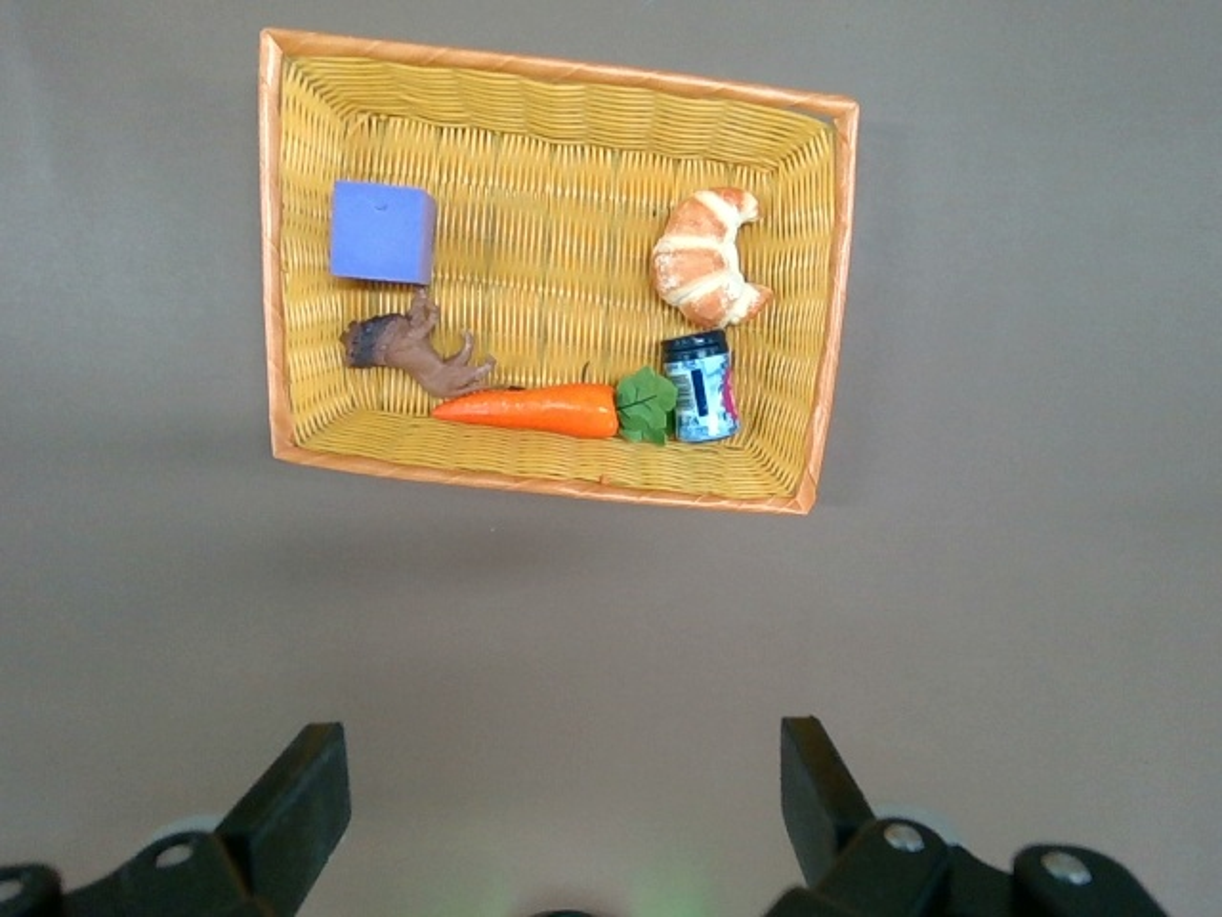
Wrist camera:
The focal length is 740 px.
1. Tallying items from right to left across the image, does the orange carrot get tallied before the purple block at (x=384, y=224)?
yes
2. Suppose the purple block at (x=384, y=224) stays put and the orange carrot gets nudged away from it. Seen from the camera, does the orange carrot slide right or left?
right
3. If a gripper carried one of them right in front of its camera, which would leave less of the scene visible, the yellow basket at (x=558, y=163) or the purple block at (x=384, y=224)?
the yellow basket
